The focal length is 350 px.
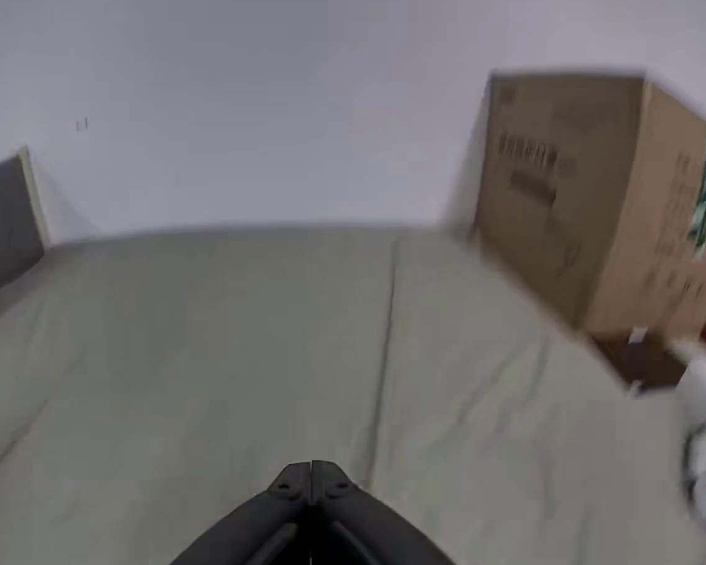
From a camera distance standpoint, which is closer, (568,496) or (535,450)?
(568,496)

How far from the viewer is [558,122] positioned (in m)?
0.65

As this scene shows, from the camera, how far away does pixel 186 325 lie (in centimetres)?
56.1

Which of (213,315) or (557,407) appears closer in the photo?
(557,407)

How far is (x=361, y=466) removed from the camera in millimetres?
353

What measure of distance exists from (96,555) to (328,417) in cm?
31.4

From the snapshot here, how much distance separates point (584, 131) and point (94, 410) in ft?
3.14

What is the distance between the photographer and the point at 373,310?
0.64 meters

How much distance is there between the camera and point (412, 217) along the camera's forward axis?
1.10 m

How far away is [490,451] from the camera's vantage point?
0.38m

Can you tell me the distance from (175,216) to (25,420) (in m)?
0.80

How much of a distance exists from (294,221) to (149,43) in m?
0.71

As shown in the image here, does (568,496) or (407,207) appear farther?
(407,207)

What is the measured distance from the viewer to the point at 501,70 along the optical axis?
2.949 ft

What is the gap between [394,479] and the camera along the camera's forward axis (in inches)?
13.39

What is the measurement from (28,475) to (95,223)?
97.1 cm

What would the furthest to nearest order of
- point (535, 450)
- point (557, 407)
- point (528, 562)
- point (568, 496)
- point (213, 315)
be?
point (213, 315) > point (557, 407) > point (535, 450) > point (568, 496) > point (528, 562)

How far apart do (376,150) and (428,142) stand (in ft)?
0.53

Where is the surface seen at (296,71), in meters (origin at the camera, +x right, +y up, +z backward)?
(-0.138, 0.584, -0.863)

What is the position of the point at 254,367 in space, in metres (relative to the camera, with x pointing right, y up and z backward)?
(-0.140, -0.121, -0.481)

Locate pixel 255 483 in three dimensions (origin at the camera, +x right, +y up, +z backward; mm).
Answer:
(-99, -210, -320)

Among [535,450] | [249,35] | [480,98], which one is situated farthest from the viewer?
[480,98]

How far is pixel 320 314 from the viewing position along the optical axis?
61.4 centimetres
